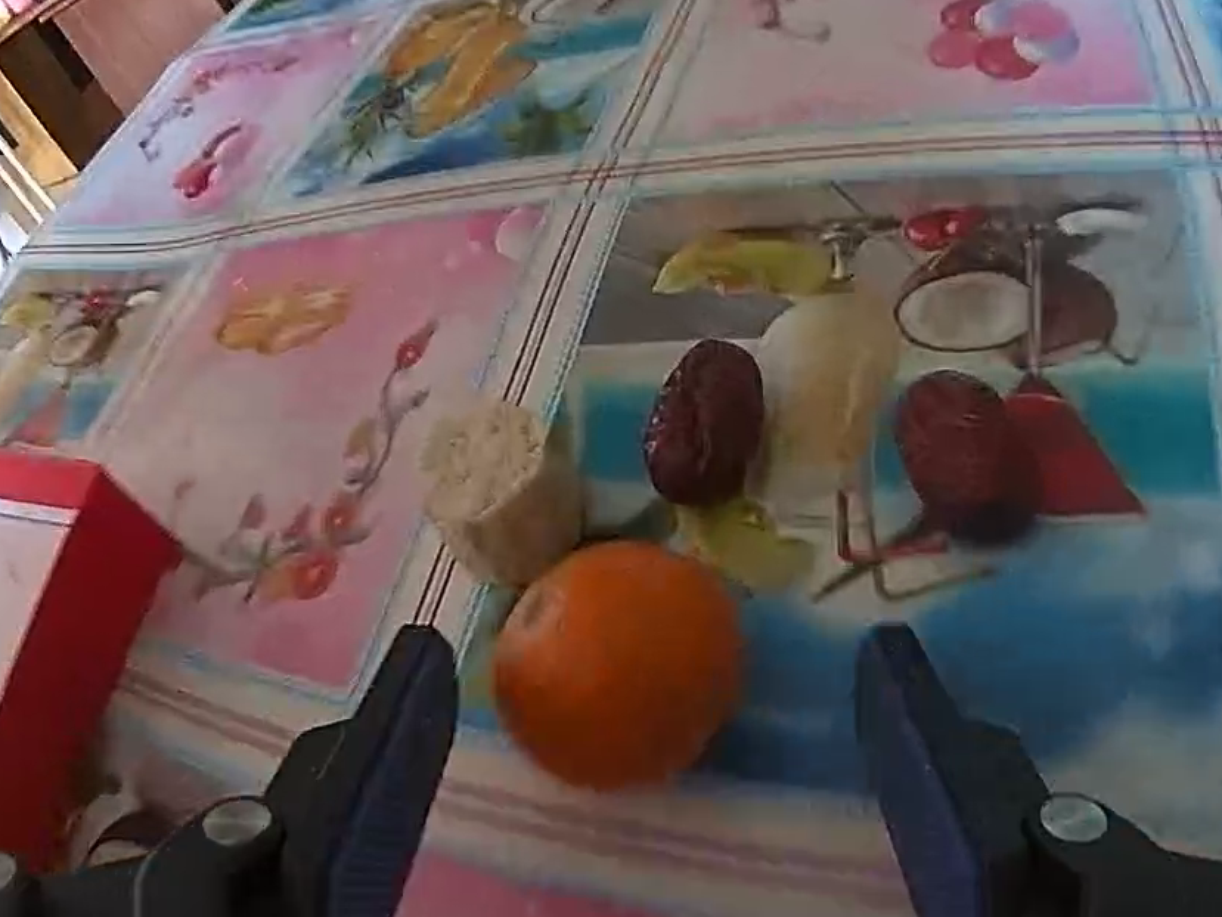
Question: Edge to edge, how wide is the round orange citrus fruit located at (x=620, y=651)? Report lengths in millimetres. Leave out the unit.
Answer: 31

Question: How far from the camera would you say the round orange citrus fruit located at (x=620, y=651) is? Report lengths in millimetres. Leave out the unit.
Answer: 104

